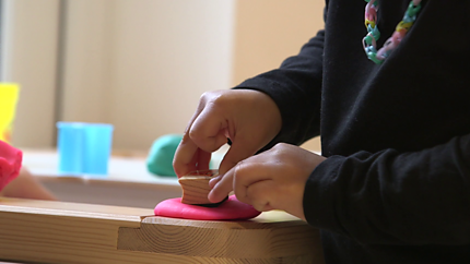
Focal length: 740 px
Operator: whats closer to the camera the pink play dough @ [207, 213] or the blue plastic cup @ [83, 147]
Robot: pink play dough
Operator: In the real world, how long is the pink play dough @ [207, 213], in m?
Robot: 0.080
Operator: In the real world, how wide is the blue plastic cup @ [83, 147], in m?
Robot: 0.078
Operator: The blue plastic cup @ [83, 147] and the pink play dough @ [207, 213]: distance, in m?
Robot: 0.567
